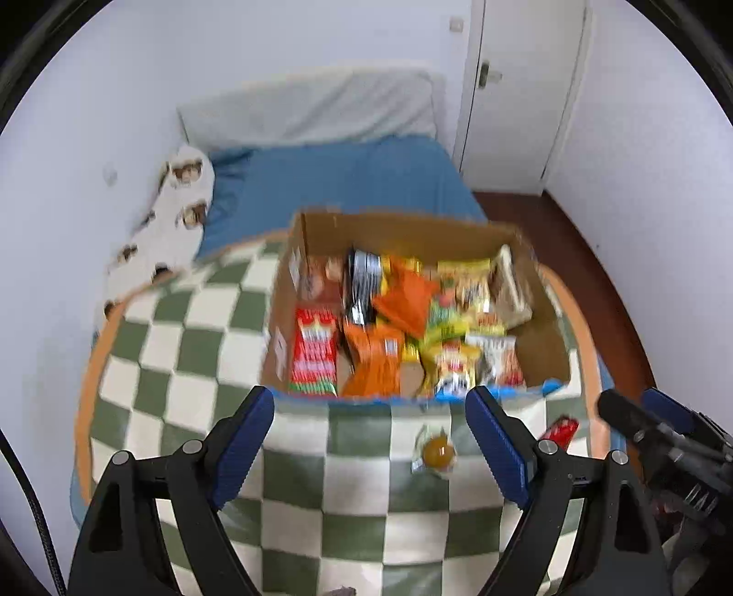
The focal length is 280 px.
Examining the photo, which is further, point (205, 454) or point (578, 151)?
point (578, 151)

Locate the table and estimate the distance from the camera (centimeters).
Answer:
[193, 349], 34.0 centimeters

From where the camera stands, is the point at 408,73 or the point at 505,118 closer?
the point at 408,73

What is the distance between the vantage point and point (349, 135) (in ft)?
4.501

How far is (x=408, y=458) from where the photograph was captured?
0.305 metres

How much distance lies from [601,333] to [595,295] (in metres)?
0.296

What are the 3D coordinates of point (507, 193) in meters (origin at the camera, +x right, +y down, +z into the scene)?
(1.094, -0.914, 1.887)

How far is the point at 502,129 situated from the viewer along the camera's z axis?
1.439m

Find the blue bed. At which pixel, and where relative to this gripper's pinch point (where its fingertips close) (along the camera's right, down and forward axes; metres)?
[348,179], offset (-0.085, -0.606, 1.014)

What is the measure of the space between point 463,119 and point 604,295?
1465 mm

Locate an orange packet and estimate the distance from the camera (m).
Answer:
[374,362], 0.314 m

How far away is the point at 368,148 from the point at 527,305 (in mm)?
1285

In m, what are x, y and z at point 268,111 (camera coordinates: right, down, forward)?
(-0.543, -1.075, 1.183)

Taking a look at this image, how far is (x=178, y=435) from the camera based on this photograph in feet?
0.931

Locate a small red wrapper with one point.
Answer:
[560, 430]

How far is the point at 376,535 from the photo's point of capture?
0.258 m

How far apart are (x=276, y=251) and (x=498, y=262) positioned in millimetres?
356

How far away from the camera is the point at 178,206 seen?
965 mm

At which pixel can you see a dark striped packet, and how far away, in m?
(362, 284), 0.368 m

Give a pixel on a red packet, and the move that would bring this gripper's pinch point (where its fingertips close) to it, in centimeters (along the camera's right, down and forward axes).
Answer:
(315, 353), offset (-6.5, 2.0, 21.4)

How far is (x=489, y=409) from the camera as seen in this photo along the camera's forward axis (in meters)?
0.092

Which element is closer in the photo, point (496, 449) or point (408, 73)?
point (496, 449)

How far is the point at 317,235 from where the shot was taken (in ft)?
1.263
